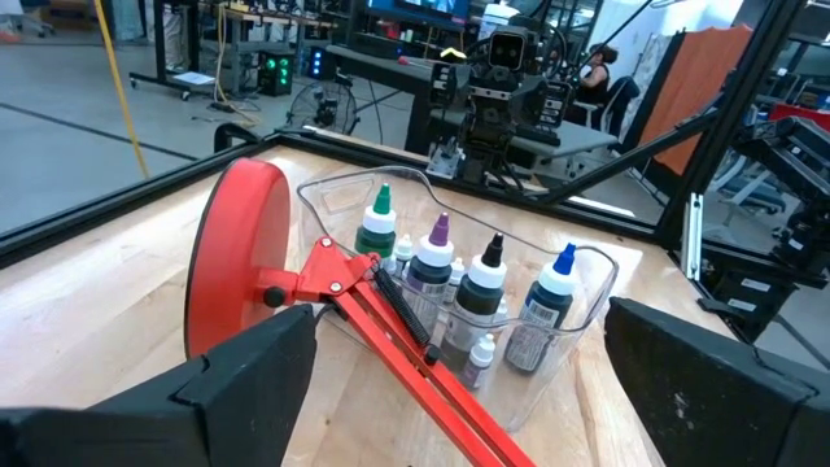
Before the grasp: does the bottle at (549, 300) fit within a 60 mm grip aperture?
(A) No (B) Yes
B
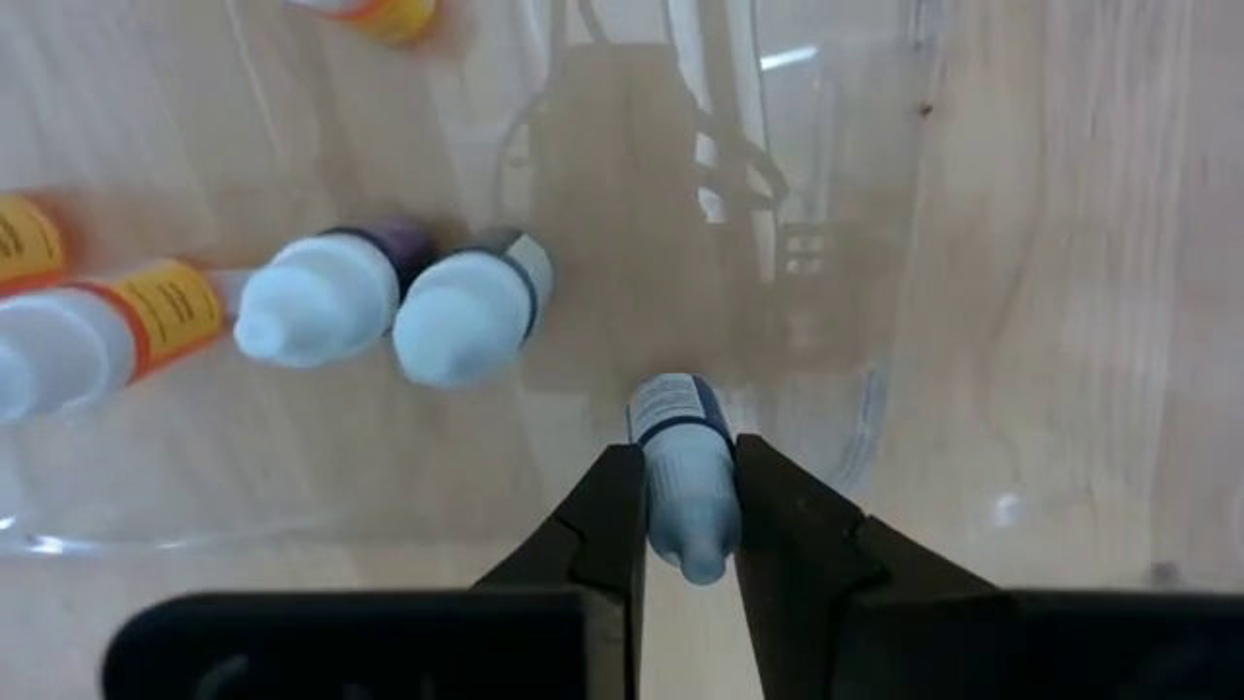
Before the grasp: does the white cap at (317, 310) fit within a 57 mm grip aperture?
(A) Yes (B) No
A
